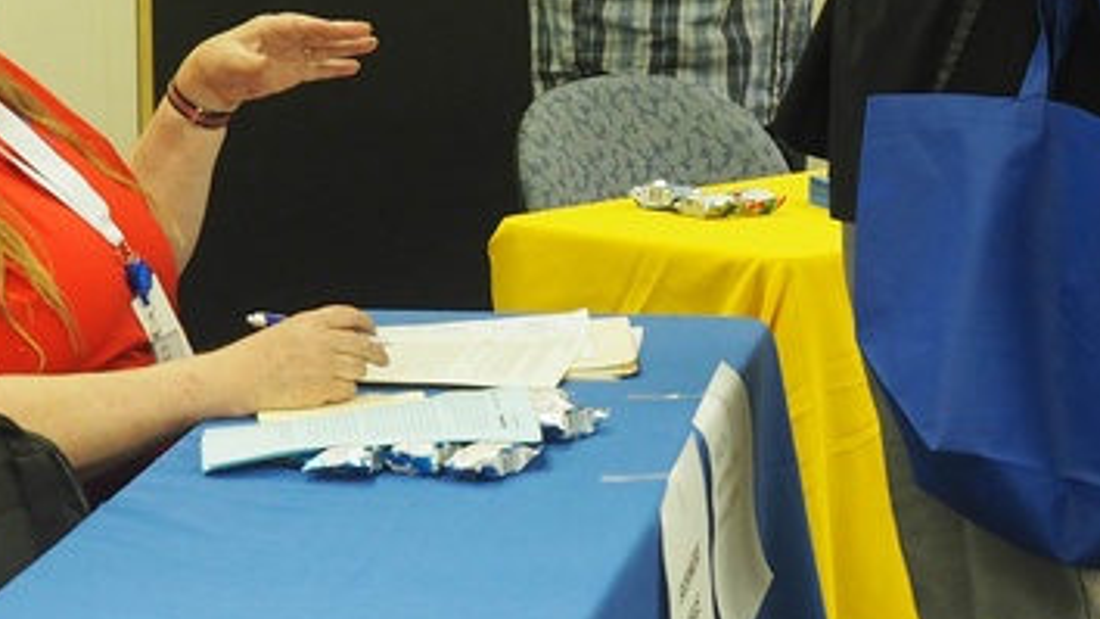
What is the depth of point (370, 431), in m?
2.371
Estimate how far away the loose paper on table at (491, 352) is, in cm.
265.8
